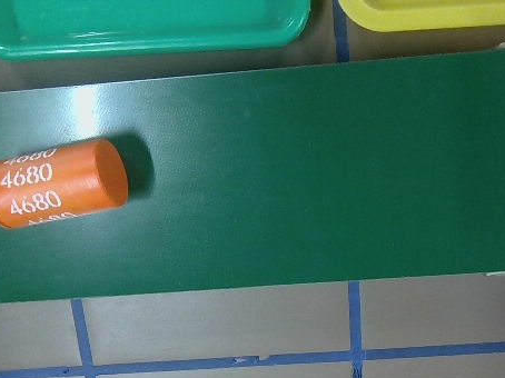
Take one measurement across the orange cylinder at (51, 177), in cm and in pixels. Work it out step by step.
True size ≈ 4.6 cm
Opposite edges: (46, 150), (59, 219)
Size in pixels = √((59 - 46)² + (219 - 150)²) = 70 px
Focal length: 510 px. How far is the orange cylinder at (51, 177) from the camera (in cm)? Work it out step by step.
Distance = focal length · true size / size in pixels = 510 · 4.6 / 70 = 33.5 cm
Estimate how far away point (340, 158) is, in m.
0.35
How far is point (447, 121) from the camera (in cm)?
34.6
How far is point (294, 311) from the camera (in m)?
0.45
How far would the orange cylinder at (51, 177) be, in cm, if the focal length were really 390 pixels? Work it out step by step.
Distance = focal length · true size / size in pixels = 390 · 4.6 / 70 = 25.6 cm
